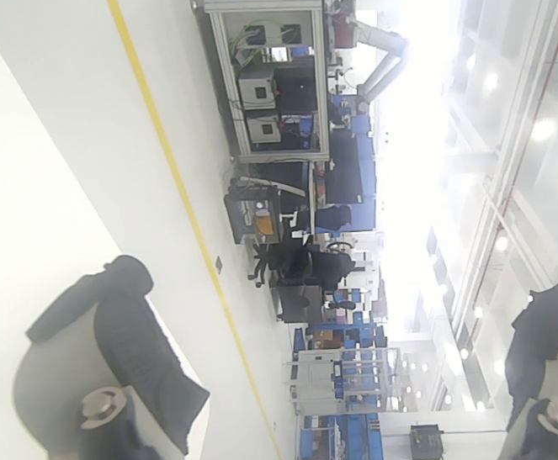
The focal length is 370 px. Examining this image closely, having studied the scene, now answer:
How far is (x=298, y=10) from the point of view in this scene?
9.886ft

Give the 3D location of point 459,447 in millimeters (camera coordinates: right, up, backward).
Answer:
(2940, -3565, -5265)

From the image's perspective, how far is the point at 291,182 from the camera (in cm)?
362.9

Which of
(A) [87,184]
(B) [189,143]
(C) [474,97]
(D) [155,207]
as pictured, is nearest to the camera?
(A) [87,184]

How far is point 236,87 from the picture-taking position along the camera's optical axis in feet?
10.77

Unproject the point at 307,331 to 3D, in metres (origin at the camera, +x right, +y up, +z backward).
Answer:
(0.518, -1.743, -6.141)

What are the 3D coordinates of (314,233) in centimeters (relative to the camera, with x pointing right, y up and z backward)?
(42.7, -6.2, -416.3)

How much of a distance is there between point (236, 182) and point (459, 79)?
4.20 meters

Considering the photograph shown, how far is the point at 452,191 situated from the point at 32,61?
5.64 metres

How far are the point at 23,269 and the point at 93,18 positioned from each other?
71.60 inches

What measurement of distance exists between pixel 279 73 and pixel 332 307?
3.28m

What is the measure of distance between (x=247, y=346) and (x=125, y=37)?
8.501ft

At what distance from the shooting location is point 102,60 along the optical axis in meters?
1.97

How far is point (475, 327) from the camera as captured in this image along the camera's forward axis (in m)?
5.95

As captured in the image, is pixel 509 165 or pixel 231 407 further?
pixel 509 165

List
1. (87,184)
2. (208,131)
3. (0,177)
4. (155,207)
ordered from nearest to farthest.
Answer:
1. (0,177)
2. (87,184)
3. (155,207)
4. (208,131)

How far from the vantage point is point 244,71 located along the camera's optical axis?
10.883 feet

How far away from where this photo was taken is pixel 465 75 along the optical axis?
5.63 metres

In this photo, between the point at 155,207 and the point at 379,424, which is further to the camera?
the point at 379,424

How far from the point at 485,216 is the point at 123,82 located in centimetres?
533.2

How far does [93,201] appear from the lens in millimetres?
1793

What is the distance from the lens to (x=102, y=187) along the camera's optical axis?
1.87 metres

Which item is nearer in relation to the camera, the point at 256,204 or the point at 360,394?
the point at 256,204
